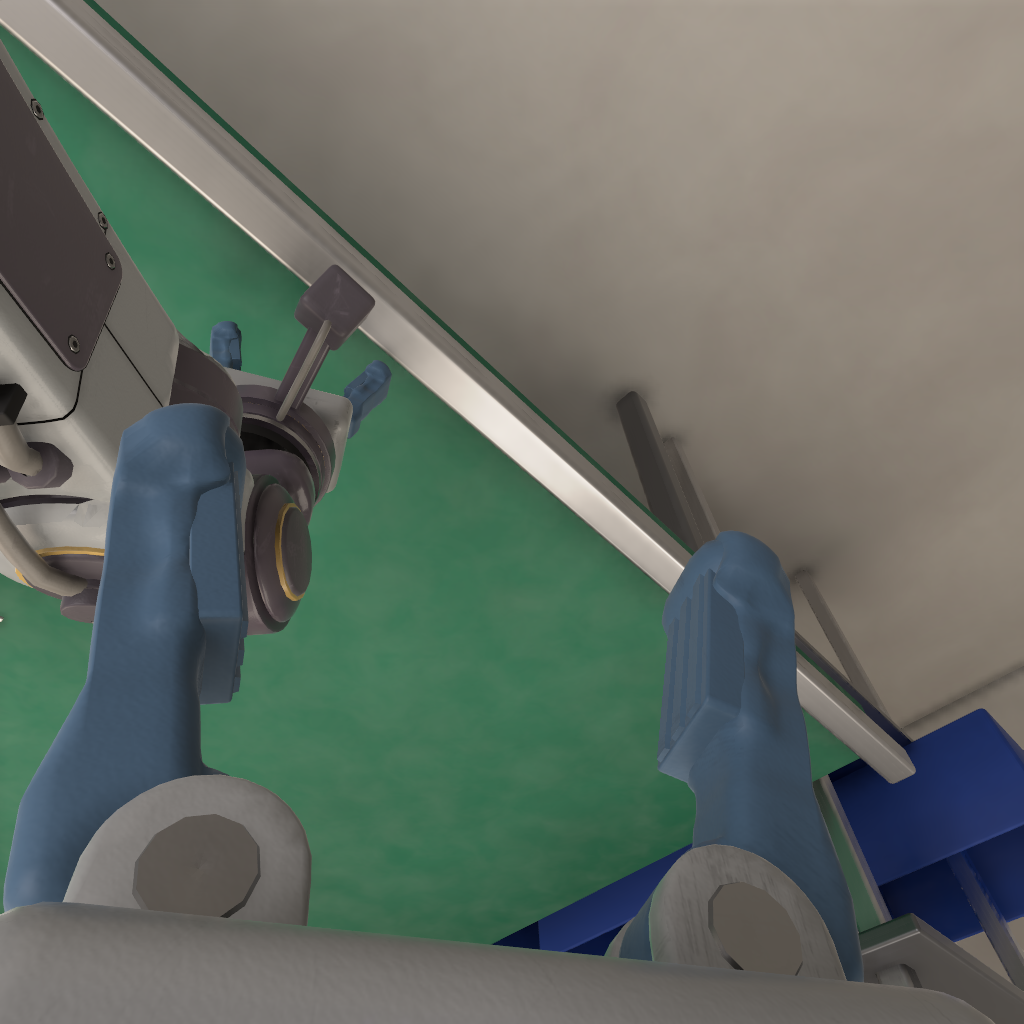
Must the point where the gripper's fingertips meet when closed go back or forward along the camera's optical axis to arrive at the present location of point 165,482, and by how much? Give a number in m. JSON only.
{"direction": "back", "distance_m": 0.028}

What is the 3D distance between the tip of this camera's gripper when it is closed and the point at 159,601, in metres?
0.054

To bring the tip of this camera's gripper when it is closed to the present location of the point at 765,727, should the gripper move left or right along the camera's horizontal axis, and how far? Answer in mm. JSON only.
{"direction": "right", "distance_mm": 39}

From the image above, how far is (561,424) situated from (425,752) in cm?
83.2

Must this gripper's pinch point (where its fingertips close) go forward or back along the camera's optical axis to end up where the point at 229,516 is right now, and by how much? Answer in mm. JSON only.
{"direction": "back", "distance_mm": 29}

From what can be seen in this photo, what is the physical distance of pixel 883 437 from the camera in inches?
58.25

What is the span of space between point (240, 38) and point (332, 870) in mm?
1123

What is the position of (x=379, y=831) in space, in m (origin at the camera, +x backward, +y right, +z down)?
(-0.812, -0.147, 0.354)

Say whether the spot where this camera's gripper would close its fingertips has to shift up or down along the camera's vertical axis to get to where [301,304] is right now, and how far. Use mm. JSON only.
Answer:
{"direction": "up", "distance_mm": 87}

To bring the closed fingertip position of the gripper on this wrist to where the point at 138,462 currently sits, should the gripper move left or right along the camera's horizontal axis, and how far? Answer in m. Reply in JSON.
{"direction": "left", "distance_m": 0.042}

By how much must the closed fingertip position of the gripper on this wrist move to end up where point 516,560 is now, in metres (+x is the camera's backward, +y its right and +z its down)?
(-0.469, 0.010, 0.037)

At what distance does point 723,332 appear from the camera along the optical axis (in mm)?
1334

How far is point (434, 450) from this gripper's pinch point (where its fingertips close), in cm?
41.2

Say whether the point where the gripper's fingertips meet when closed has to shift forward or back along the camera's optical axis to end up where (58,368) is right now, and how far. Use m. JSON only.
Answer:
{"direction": "forward", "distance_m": 0.038}

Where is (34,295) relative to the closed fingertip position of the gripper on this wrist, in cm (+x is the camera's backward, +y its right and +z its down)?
(-3.1, -9.4, -4.7)

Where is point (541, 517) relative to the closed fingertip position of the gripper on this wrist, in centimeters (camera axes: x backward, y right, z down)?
(-44.5, 2.9, 0.2)

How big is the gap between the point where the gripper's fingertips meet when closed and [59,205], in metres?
0.126

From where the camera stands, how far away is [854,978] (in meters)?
0.071

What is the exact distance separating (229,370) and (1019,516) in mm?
1776

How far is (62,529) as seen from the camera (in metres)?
0.188
